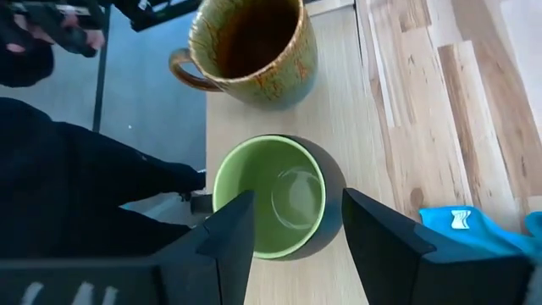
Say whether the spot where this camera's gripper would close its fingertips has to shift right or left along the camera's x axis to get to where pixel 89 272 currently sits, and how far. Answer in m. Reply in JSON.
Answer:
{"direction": "left", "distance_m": 0.034}

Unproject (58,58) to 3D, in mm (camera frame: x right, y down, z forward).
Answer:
(-1697, -743, 2112)

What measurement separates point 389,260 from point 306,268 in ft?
0.733

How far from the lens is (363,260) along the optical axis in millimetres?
86

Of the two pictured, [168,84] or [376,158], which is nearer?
[376,158]

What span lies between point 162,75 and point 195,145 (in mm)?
549

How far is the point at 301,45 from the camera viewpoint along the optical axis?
211 millimetres

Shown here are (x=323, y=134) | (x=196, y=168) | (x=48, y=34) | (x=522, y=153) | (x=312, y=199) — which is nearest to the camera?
(x=312, y=199)

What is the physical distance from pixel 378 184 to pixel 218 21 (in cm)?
21.6

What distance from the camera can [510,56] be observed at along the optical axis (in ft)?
1.250

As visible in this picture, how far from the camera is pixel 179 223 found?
4.467 ft

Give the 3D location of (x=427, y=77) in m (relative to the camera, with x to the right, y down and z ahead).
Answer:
(0.227, -0.115, 0.412)

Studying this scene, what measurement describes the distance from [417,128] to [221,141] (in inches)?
11.23

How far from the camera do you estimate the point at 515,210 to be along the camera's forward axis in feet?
1.130

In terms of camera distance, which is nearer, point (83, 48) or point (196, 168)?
point (83, 48)

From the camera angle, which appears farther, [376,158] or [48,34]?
[48,34]

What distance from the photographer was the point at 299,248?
0.179m

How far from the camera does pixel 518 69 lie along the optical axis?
1.230ft

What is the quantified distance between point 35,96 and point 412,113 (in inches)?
106.12

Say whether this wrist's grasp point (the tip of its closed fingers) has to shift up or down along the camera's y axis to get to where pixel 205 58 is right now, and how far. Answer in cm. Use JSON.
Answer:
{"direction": "up", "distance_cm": 10.2}

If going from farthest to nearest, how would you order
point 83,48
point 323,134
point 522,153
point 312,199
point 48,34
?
point 83,48 > point 48,34 > point 522,153 > point 323,134 > point 312,199

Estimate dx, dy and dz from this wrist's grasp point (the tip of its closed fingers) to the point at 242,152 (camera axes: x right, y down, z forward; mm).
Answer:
(-37, -20, 100)

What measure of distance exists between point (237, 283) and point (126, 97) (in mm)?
2007

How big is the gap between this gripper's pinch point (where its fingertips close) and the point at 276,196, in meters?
0.170

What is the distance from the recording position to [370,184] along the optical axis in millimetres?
273

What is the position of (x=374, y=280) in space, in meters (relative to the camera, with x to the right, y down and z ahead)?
(0.028, 0.037, 0.079)

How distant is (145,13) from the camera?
60.0 centimetres
